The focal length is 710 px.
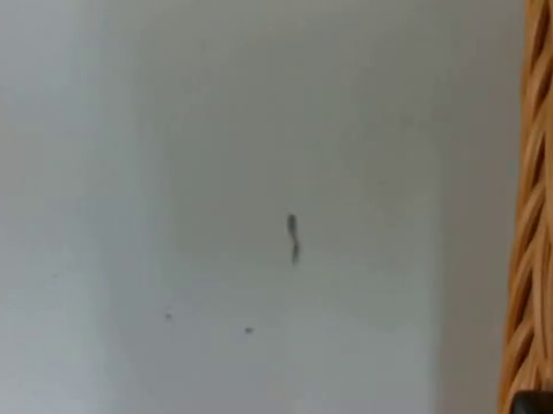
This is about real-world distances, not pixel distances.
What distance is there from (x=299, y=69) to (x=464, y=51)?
45mm

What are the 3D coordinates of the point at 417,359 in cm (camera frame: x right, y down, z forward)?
(4.1, 4.4, 20.2)

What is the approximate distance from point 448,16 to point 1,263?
12.5 centimetres

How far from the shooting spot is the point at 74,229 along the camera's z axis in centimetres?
17.0

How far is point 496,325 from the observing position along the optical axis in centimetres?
20.1

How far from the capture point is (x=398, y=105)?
18.7 centimetres

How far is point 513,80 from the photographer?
0.194 m

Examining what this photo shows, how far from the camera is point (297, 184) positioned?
18.6cm

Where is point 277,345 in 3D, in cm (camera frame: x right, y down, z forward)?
(0.0, 3.7, 19.0)

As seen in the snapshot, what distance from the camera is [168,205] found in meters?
0.176

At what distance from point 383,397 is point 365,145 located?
73mm

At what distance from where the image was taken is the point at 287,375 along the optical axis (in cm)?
19.2

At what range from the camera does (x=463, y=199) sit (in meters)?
0.195

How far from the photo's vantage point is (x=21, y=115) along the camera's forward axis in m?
0.163

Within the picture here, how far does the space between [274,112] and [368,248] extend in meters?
0.045

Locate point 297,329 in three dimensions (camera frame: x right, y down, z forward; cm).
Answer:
(0.6, 3.3, 19.2)

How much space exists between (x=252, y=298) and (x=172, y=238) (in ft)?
0.088

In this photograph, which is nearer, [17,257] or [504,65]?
[17,257]

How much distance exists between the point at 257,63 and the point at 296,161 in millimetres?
26

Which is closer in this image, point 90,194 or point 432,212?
point 90,194

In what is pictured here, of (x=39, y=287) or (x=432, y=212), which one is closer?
(x=39, y=287)
